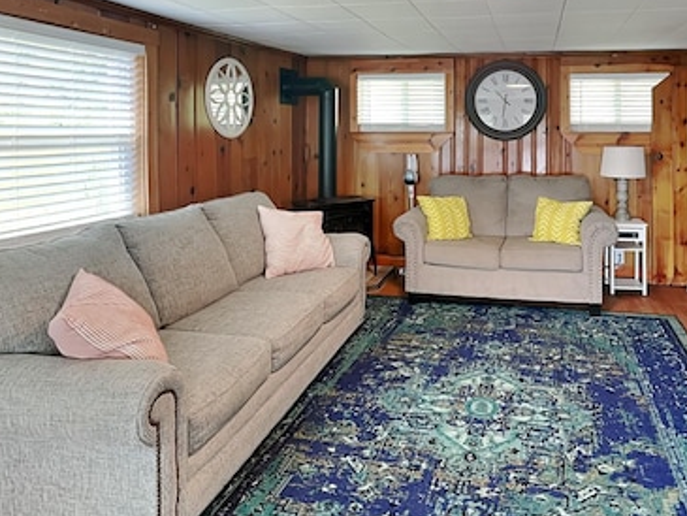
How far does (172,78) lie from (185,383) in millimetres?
2570

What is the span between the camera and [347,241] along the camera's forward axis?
4.32m

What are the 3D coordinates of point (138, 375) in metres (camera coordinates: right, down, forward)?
(-0.61, 0.36, 2.06)

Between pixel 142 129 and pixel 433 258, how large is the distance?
2303 mm

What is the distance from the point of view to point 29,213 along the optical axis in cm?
333

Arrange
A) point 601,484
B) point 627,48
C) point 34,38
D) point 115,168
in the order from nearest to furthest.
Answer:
point 601,484
point 34,38
point 115,168
point 627,48

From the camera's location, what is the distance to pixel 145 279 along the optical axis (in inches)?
121

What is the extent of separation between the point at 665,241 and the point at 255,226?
3.68m

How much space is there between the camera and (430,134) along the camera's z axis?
581 cm

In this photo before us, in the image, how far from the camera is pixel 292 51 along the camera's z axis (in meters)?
5.64

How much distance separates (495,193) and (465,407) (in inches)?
108

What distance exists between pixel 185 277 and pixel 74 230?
74 cm

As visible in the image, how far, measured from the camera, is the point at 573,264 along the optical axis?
14.8ft

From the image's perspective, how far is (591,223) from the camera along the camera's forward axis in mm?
4526

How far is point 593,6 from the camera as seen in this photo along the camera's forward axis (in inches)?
131

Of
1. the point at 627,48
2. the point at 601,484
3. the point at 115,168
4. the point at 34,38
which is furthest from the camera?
the point at 627,48

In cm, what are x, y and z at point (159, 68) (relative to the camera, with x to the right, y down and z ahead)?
(-114, -121, 407)

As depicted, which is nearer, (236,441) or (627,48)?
(236,441)

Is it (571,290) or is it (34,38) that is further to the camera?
(571,290)

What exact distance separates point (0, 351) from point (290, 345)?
1.13 m

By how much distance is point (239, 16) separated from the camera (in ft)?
12.8

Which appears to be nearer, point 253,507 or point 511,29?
point 253,507

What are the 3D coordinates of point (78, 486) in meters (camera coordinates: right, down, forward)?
(-0.79, 0.69, 2.10)
